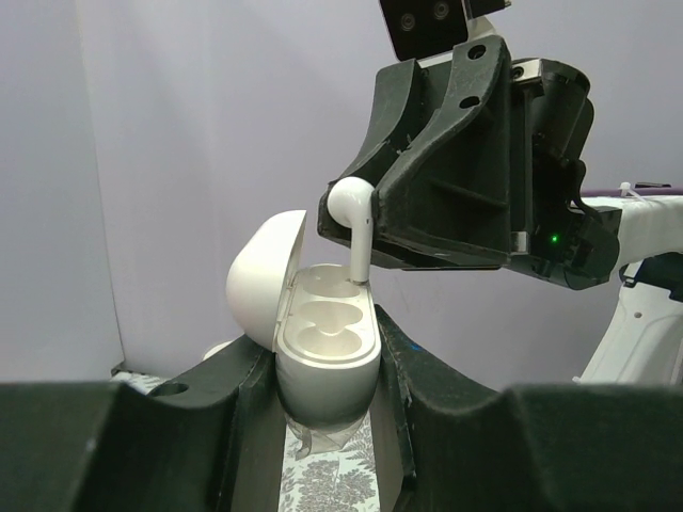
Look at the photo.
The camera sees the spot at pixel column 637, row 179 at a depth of 24 in.
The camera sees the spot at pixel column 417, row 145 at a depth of 6 in.
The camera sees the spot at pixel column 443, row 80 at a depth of 8 in.
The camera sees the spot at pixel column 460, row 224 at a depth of 6 in.
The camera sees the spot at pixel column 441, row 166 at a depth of 6 in.
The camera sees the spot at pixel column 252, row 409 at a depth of 3 in.
